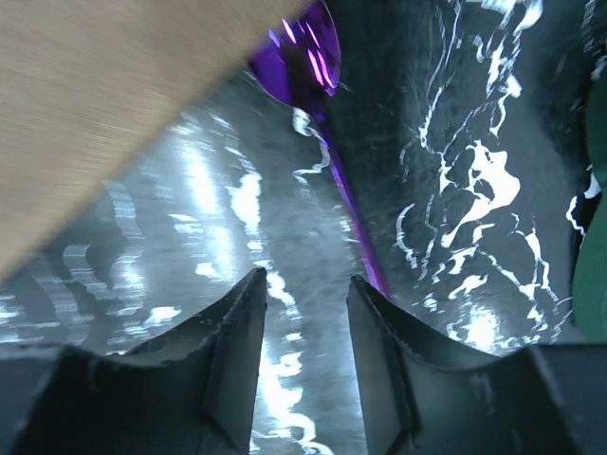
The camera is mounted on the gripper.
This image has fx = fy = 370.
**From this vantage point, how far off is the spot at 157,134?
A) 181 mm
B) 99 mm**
A)

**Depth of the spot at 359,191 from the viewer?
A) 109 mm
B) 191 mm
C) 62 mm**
B)

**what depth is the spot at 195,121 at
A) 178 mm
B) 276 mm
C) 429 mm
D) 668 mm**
A)

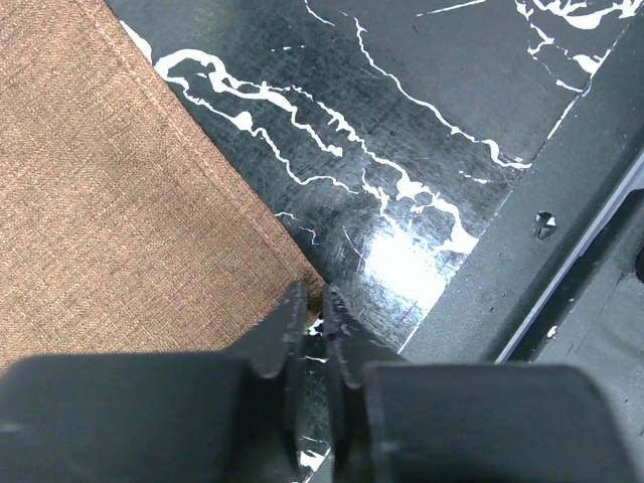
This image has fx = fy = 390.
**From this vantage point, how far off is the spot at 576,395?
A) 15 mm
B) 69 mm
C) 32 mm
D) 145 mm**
C)

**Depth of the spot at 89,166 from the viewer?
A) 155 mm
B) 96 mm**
A)

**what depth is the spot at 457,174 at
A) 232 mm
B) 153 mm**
B)

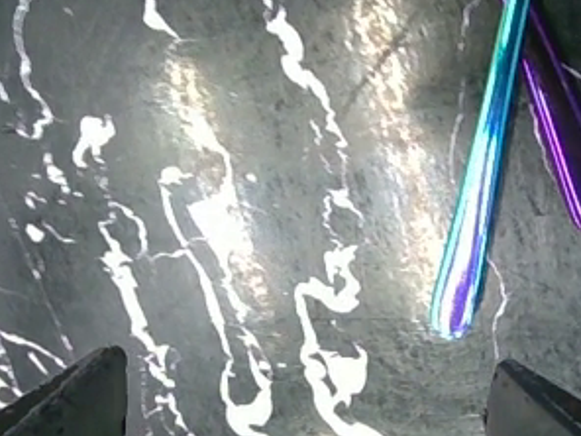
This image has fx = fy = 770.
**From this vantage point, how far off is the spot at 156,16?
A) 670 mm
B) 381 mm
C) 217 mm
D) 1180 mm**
C)

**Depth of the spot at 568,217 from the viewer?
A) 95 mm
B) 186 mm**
B)

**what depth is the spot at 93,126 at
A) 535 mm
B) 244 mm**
B)

